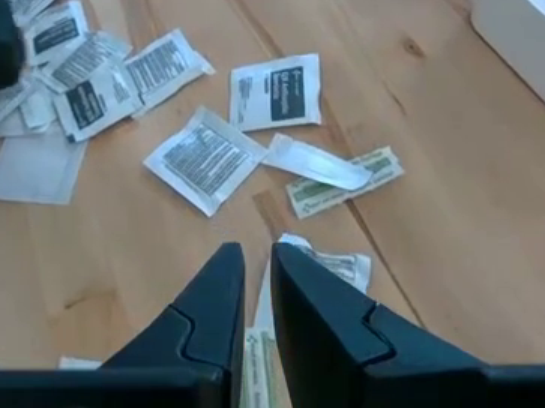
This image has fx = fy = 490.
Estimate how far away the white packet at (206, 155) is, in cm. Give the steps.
Physical span ≈ 5.0 cm
Edges: (178, 191), (230, 126)
Span in the image = √((230 - 178)² + (191 - 126)²) = 83 px
Depth = focal length · physical span / span in the image = 490 · 5.0 / 83 = 29.5 cm
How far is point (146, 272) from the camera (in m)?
0.271
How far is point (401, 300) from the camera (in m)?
0.233
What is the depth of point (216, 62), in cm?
32.5
